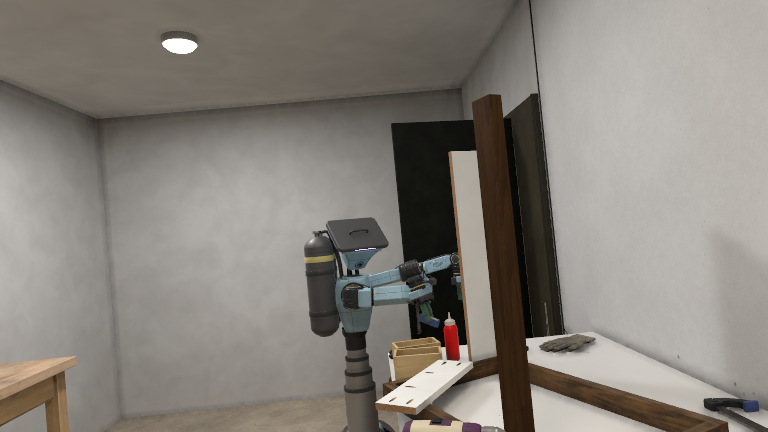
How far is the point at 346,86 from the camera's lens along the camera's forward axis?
3.926 meters

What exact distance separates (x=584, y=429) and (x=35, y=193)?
12.037ft

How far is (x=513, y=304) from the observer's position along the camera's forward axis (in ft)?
3.036

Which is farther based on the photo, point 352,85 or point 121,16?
point 352,85

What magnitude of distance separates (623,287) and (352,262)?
120.1 centimetres

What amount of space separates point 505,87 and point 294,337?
2.689m

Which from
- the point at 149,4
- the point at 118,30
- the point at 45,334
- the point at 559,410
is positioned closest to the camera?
the point at 559,410

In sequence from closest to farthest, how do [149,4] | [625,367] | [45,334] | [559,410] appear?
1. [559,410]
2. [625,367]
3. [149,4]
4. [45,334]

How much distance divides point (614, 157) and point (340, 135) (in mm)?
2793

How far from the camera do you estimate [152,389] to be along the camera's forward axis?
413.0cm

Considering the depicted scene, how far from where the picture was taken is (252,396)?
4155mm

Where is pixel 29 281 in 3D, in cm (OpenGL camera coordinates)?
(-235.0, -43.4, -317.7)

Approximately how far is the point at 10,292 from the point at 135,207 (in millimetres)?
1305

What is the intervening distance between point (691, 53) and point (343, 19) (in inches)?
72.76

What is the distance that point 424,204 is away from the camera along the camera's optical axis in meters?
2.720

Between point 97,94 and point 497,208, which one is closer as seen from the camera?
point 497,208

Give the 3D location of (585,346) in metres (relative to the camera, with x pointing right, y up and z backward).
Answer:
(0.788, -0.510, -1.874)

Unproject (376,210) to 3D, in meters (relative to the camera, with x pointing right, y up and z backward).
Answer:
(-0.066, 0.049, -4.235)

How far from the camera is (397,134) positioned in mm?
2703

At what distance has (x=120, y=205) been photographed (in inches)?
164.05

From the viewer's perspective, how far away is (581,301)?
2.200 m

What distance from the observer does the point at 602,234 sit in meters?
1.943

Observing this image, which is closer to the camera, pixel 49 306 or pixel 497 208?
pixel 497 208
